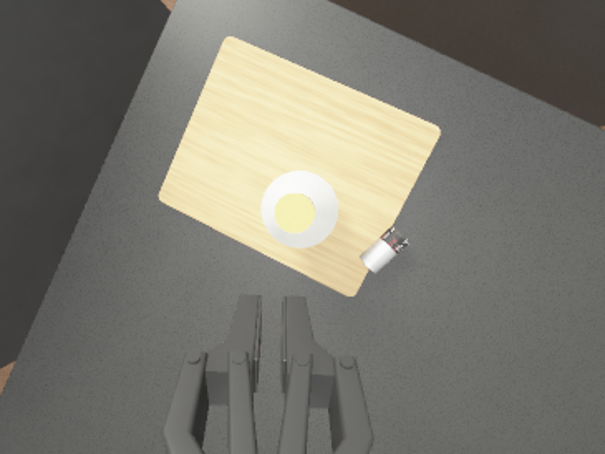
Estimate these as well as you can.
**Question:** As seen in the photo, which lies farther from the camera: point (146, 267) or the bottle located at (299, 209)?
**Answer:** Probably point (146, 267).

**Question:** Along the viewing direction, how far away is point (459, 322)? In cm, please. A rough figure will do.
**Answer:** Around 40 cm.

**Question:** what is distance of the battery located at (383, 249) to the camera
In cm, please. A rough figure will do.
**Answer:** That's 37 cm.

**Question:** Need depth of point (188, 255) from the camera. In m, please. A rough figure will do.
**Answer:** It's about 0.41 m away.

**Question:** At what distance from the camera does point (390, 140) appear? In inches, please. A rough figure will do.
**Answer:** I'd estimate 15 in.

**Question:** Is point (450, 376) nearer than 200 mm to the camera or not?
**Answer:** no

